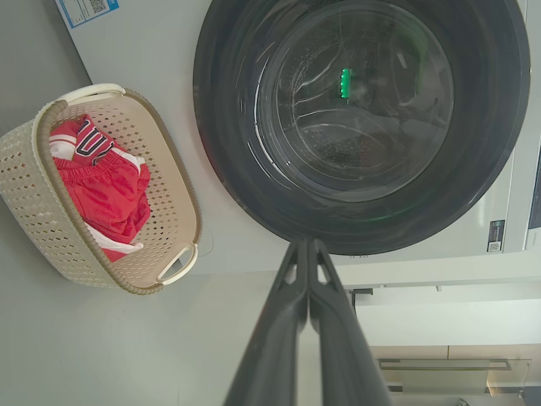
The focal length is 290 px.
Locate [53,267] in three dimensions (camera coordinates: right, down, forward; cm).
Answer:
(-33.8, 10.2, 47.7)

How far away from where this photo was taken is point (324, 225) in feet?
1.635

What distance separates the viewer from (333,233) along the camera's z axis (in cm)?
48.4

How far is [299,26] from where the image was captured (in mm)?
413

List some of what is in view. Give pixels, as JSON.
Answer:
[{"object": "bare drum", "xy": [337, 148]}]

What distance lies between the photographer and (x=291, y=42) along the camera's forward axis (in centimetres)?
42.2

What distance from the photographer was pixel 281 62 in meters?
0.436

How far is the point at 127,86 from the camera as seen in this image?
0.488 metres

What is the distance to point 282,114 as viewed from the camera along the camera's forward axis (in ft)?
1.555

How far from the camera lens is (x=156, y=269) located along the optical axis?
0.469 m
